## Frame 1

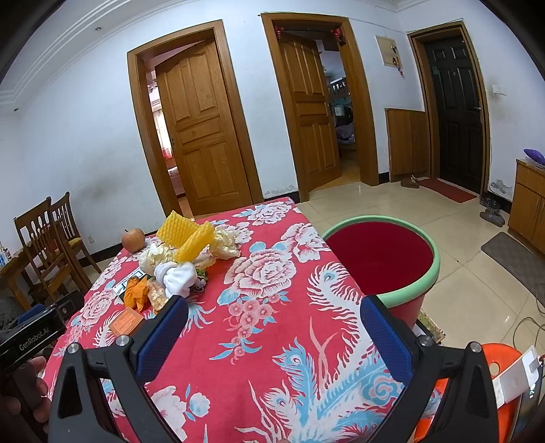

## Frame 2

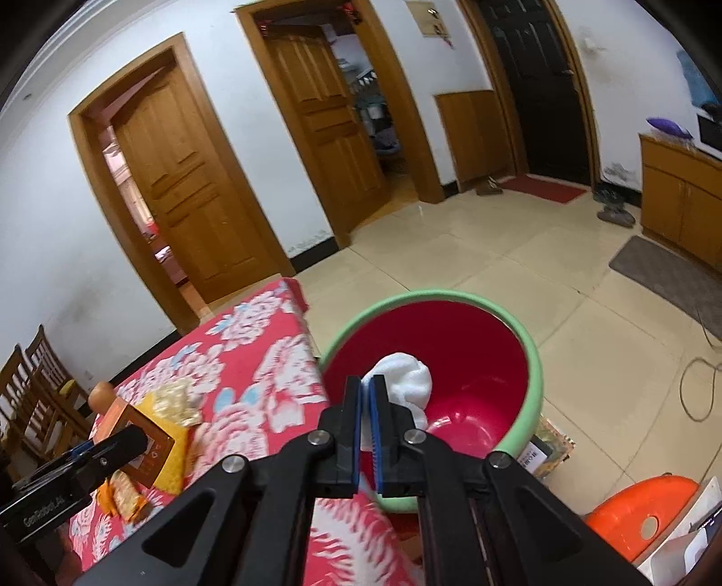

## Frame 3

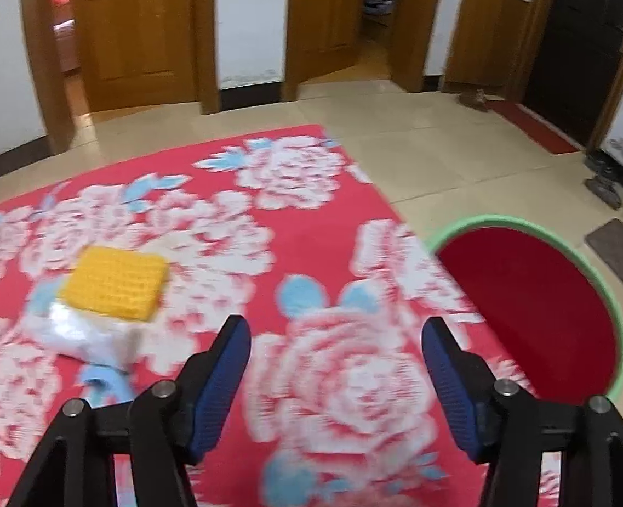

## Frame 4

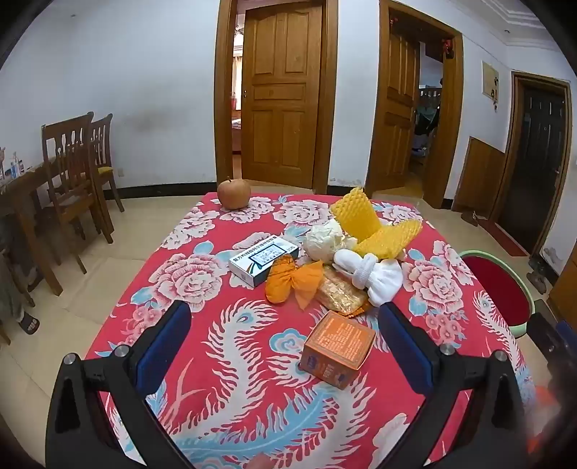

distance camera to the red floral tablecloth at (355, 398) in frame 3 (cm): 18.7
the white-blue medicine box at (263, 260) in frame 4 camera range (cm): 28.4
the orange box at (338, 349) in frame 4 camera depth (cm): 15.1
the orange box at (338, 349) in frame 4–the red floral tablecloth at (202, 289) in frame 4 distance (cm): 18.1
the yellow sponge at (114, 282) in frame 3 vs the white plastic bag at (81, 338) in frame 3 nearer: white plastic bag
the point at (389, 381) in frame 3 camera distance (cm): 19.5
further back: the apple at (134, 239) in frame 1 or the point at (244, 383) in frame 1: apple at (134, 239) in frame 1
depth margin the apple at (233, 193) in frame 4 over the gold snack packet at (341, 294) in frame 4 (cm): 19.2
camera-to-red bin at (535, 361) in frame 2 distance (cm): 19.6
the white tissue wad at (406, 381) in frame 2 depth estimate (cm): 13.0
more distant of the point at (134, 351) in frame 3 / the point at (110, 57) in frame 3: point at (110, 57) in frame 3
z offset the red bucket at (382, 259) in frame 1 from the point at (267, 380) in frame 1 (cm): 27.5
